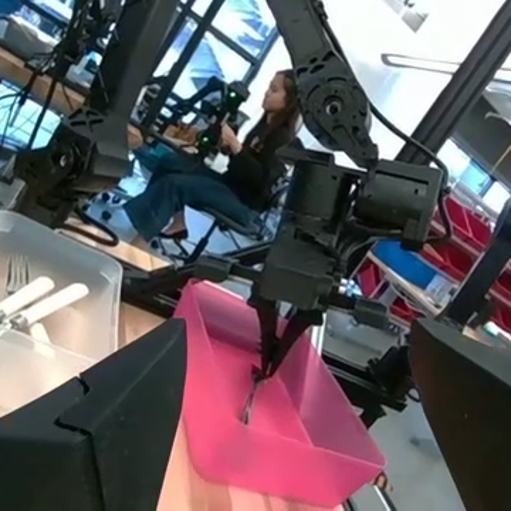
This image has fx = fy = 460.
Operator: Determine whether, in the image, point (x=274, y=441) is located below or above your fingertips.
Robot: Point (x=274, y=441) appears below the fingertips in the image.
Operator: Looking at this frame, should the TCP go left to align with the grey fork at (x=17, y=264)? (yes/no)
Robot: Yes
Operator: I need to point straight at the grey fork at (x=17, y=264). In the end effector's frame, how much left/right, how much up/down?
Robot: It's 245 millimeters left and 101 millimeters down in the gripper's frame.
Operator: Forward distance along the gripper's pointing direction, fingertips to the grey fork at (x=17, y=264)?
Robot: 319 millimeters in the pointing direction.
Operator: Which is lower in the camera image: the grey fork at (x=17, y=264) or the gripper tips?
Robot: In the camera image, the gripper tips appear lower than the grey fork at (x=17, y=264).
